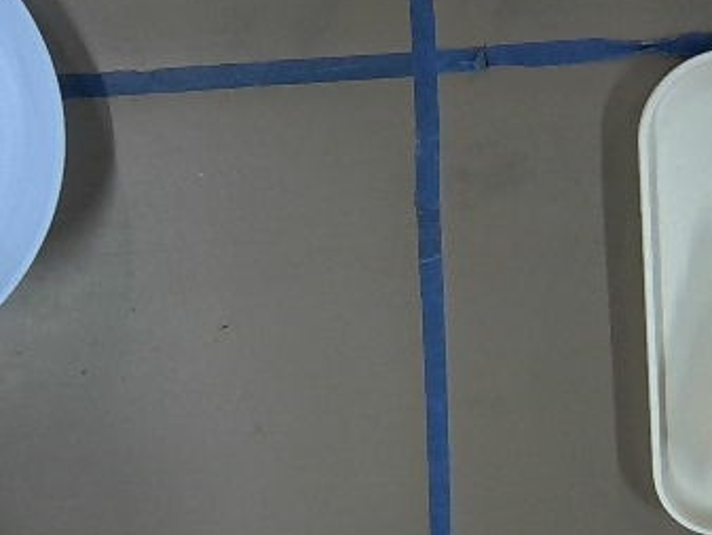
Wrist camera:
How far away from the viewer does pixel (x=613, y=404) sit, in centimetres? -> 44.9 centimetres
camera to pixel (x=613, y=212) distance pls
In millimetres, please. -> 426 millimetres
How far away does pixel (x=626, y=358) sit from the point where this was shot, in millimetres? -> 443 millimetres
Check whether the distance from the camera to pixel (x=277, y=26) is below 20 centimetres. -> No
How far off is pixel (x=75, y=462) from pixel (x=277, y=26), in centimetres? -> 21.7 centimetres
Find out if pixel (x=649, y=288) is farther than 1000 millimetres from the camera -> No
